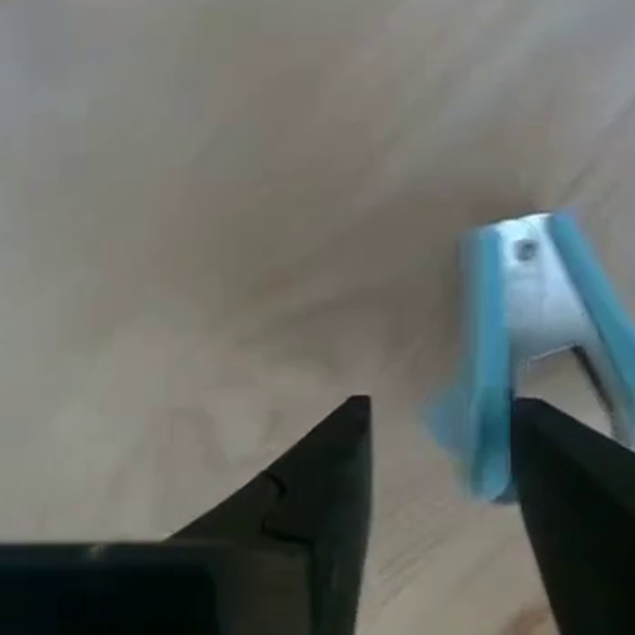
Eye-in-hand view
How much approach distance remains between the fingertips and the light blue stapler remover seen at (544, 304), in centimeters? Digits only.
1.0
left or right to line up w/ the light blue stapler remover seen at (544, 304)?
right
